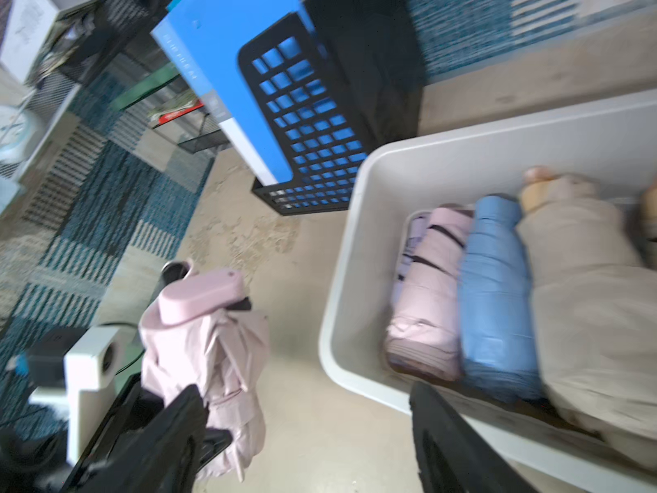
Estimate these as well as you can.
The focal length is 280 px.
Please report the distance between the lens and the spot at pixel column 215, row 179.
0.780 metres.
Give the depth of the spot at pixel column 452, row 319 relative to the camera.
0.258 metres.
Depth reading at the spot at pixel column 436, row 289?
0.270 metres.
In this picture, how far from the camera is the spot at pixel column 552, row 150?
0.234 metres.
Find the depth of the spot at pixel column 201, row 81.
0.365 metres.
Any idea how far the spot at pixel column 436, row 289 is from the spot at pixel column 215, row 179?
0.702 metres.
